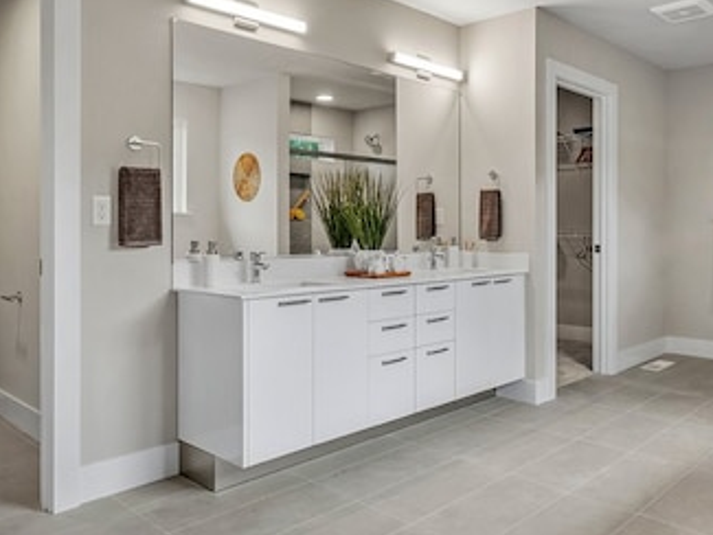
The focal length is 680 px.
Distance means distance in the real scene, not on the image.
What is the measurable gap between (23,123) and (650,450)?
3827mm

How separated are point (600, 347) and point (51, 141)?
12.8ft

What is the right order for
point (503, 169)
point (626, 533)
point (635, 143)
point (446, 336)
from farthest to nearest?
point (635, 143) > point (503, 169) > point (446, 336) > point (626, 533)

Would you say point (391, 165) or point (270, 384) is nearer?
point (270, 384)

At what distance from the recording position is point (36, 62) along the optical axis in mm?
4039

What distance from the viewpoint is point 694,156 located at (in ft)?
18.4

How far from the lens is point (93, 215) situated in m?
3.06

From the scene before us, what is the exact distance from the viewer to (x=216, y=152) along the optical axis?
3.48m

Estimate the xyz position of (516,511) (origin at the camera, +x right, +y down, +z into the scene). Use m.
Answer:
(0.64, 0.97, 2.54)

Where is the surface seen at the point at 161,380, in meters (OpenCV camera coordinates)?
(-0.85, 0.53, 3.25)

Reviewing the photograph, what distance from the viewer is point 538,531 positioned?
234 centimetres

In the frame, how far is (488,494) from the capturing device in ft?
9.02

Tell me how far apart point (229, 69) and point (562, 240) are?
418 cm

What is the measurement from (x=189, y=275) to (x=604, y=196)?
3228 mm

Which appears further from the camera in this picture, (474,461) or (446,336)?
(446,336)

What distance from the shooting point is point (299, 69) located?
12.5 ft

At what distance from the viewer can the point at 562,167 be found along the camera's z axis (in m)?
6.49

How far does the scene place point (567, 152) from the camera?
648 centimetres

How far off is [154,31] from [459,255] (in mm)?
2208

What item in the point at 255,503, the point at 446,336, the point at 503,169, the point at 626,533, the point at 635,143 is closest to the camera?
the point at 626,533

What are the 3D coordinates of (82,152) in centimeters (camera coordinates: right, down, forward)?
(-106, -44, 304)

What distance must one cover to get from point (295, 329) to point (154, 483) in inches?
37.4
